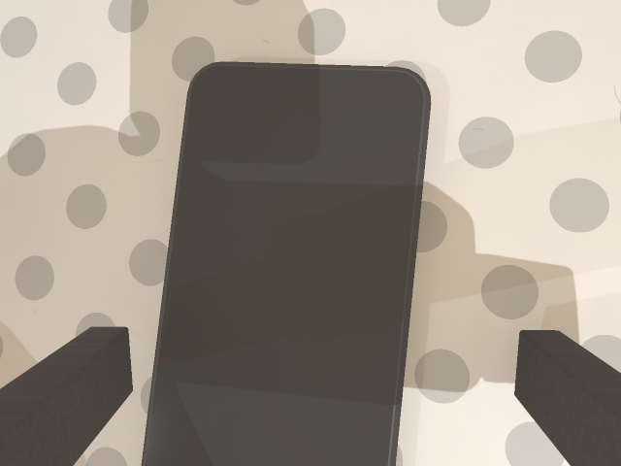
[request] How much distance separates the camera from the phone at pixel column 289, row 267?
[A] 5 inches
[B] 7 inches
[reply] A
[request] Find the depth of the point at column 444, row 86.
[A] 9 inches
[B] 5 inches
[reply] B
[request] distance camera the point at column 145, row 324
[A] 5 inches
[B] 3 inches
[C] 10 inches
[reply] A
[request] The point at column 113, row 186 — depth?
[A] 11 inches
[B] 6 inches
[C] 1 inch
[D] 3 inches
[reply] B
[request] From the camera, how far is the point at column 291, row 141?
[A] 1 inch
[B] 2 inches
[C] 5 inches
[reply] C
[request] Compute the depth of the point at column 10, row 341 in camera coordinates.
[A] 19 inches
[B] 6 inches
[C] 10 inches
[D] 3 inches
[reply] B
